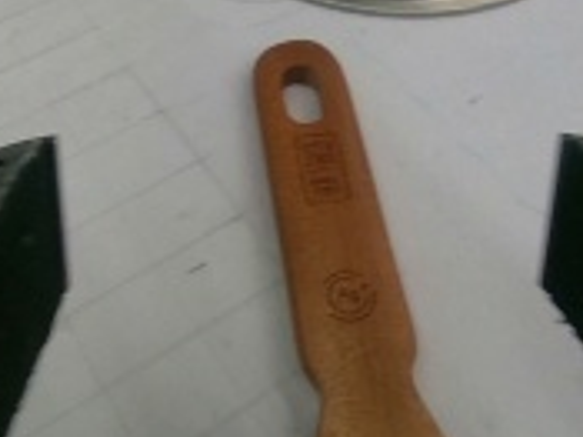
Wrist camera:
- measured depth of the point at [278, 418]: 6.0 inches
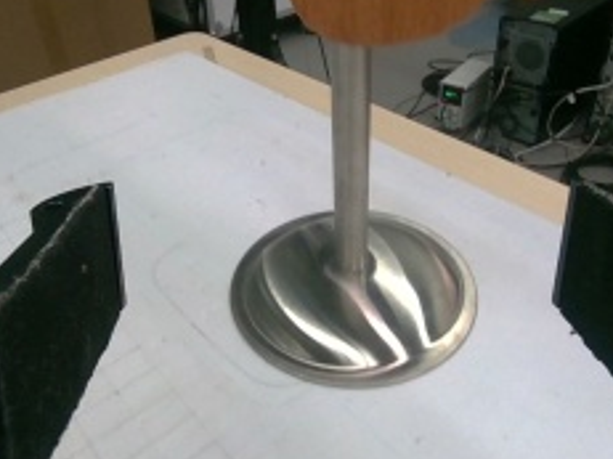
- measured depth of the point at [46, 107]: 23.1 inches
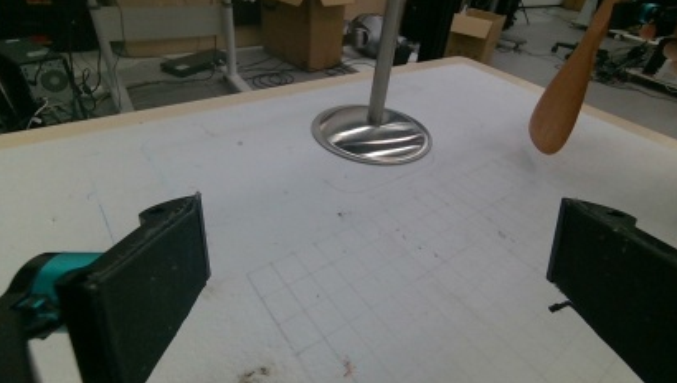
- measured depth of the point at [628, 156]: 18.6 inches
